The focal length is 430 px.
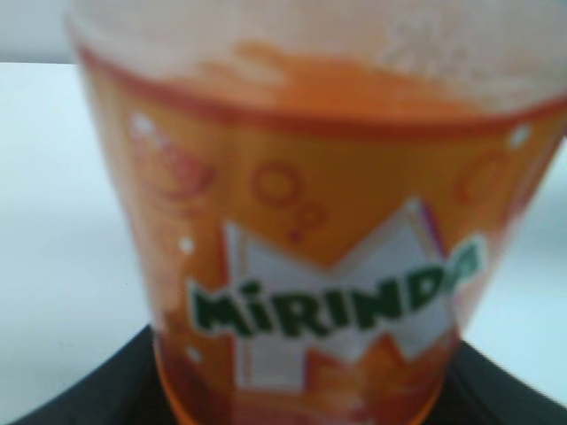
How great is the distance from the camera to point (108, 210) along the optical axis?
0.256m

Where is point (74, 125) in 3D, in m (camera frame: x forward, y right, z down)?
(0.302, -0.146, -0.052)

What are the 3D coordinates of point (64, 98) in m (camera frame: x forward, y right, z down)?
(0.312, -0.158, -0.073)

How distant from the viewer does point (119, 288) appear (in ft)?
0.728

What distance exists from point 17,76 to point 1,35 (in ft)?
0.118

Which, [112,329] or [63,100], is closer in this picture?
[112,329]

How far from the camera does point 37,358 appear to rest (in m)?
0.194

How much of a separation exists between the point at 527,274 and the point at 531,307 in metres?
0.023

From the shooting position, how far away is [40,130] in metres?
0.295

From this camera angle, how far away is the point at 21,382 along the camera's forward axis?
187 millimetres

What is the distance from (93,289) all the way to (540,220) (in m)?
0.267

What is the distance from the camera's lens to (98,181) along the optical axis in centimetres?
27.0

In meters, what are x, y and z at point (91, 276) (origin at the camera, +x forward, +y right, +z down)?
(0.225, -0.100, 0.039)

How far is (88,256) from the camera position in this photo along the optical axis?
233 mm

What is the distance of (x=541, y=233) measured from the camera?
0.270 meters

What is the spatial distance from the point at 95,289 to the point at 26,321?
3.2cm

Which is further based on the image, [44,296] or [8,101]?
[8,101]

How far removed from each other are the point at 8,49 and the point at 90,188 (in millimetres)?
148

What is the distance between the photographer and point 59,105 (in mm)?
309

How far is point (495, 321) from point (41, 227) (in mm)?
248
